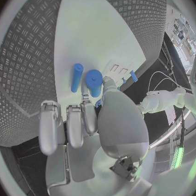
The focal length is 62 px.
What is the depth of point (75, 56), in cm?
7.6
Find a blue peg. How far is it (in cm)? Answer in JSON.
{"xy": [77, 77], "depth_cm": 9.0}
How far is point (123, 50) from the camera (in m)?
0.119
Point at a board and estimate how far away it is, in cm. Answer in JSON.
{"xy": [101, 29], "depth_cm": 6.3}
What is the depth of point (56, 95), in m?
0.112
